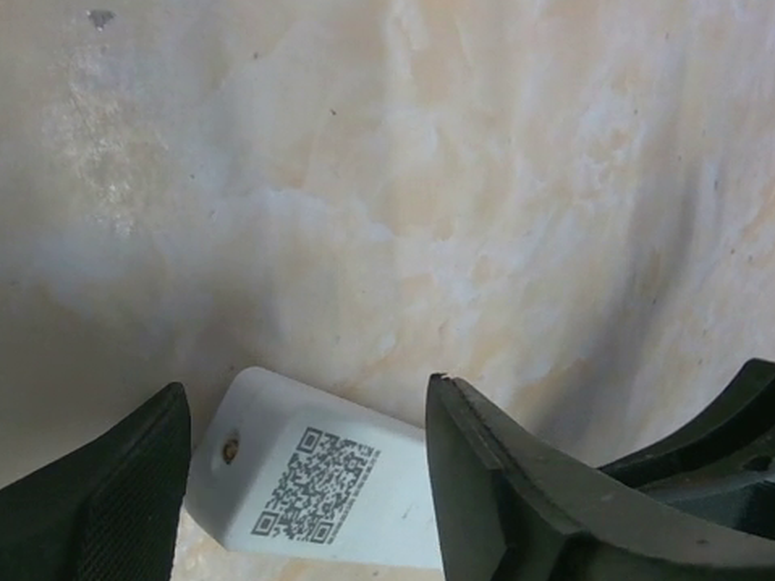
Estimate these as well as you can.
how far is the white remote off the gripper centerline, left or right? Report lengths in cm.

0.1 centimetres to the left

